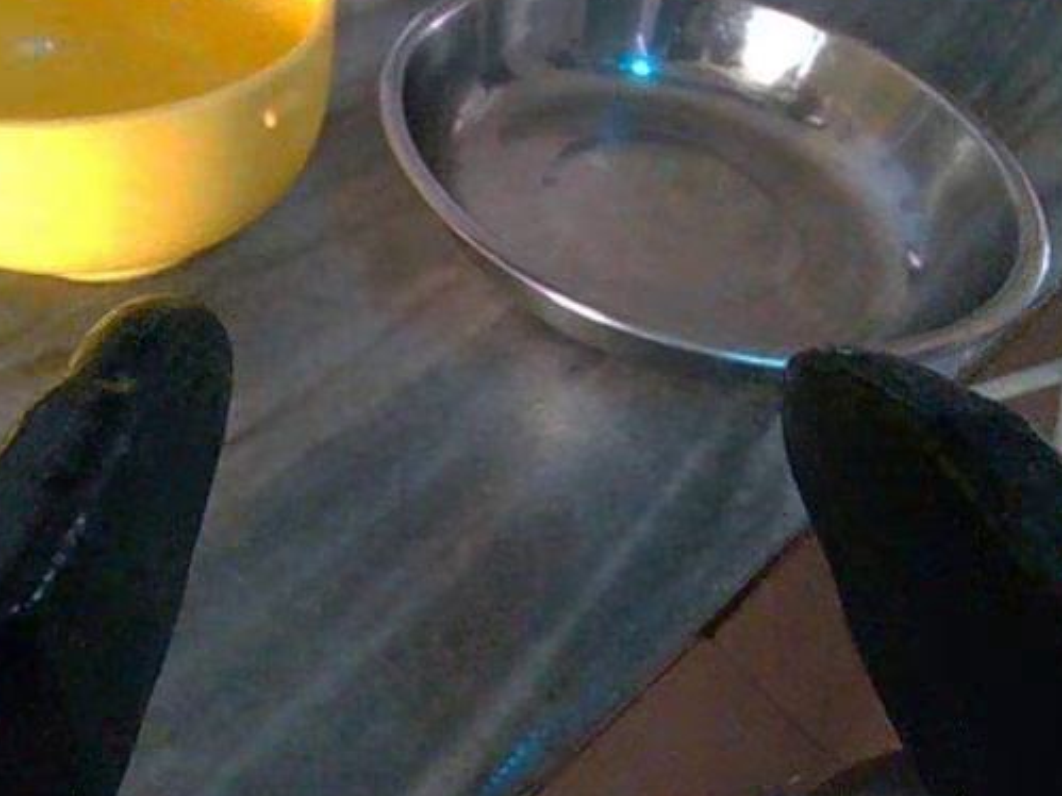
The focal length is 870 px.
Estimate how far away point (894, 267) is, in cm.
22.4
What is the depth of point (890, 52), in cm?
32.0
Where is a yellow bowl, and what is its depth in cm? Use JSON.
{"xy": [52, 79], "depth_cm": 23.0}
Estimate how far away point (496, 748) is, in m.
0.136
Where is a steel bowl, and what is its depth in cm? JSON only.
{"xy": [690, 169], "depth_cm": 24.5}
